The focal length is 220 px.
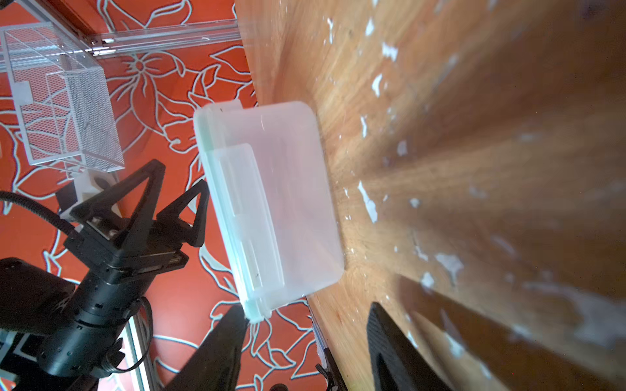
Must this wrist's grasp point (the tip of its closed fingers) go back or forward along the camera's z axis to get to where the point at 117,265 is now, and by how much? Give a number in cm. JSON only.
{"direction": "forward", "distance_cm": 10.4}

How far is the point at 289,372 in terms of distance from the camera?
1.952 ft

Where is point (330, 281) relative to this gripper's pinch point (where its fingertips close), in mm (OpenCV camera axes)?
(16, 7, 54)

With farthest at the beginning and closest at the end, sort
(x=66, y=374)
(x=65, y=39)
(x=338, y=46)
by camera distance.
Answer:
(x=65, y=39) > (x=66, y=374) > (x=338, y=46)

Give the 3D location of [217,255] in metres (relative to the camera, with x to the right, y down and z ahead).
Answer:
(-0.238, 0.162, 0.588)

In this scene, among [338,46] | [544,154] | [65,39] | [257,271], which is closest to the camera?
[544,154]

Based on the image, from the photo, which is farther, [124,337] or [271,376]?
[271,376]

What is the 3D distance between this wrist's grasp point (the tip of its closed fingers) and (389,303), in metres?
0.04

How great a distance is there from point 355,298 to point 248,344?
0.56 meters

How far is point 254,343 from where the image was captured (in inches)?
23.04

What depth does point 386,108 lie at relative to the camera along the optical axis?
7.4 centimetres

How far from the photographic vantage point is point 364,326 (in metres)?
0.15

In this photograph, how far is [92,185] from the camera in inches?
8.11

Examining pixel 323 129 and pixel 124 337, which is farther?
pixel 124 337

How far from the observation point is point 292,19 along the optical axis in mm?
147

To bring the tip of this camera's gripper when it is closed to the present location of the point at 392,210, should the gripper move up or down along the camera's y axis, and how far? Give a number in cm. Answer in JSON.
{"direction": "up", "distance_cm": 4.4}

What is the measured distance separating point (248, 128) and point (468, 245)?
0.11 m

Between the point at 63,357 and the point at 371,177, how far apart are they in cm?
32.3

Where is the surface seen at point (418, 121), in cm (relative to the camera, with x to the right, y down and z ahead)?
(3.2, -1.8, 6.2)

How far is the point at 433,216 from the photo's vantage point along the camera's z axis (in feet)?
0.21

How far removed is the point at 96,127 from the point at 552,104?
0.71 metres

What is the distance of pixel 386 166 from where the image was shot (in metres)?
0.08

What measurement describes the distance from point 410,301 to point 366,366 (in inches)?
4.85

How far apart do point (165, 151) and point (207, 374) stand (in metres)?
0.64

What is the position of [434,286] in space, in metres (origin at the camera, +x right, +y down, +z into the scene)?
(0.042, 0.029, 0.072)

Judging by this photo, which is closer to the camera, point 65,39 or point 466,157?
point 466,157

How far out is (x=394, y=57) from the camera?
6.5 cm
